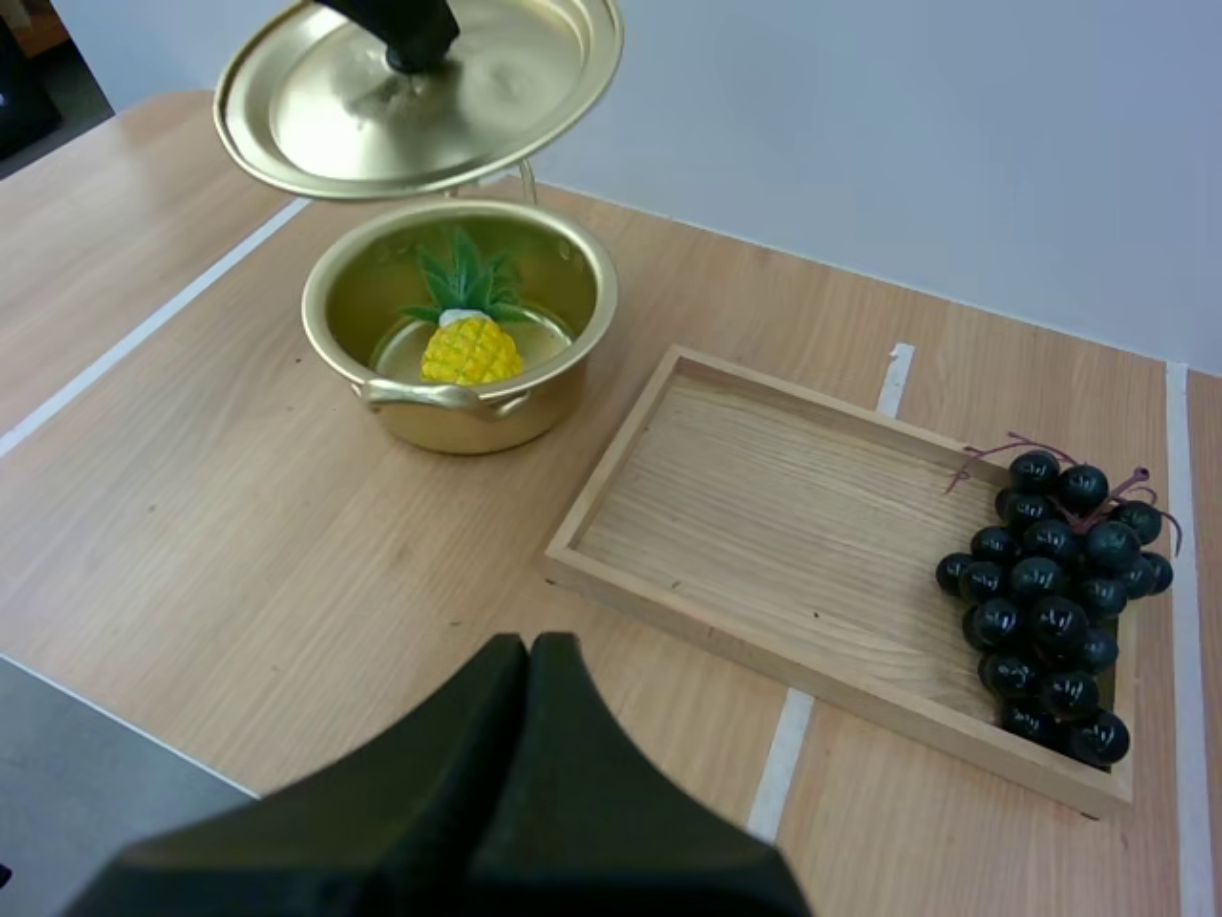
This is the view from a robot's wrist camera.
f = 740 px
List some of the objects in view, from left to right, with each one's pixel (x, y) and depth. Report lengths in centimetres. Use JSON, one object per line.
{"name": "gold metal pot", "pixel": [354, 297], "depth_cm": 42.0}
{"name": "yellow toy pineapple", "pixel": [472, 297], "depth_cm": 43.5}
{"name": "wooden tray", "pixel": [795, 535], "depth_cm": 37.7}
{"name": "black grape bunch", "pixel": [1045, 587], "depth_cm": 30.3}

